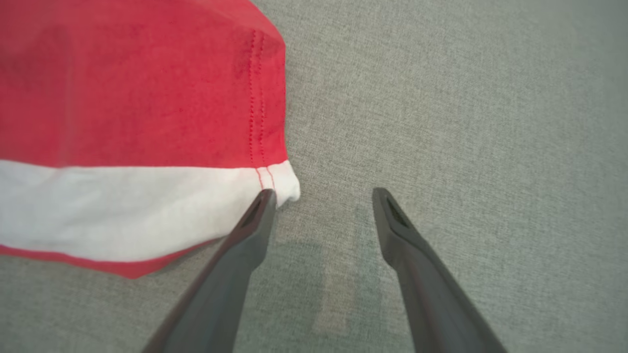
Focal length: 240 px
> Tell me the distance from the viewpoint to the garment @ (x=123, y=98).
It's 8.6 centimeters away.
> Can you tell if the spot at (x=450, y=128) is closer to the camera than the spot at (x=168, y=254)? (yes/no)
No.
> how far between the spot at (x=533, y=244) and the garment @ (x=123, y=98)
About 22.4 centimeters, straight-line.
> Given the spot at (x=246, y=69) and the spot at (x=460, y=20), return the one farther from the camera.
Farther: the spot at (x=460, y=20)
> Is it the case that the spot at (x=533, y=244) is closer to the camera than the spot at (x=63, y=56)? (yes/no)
No.
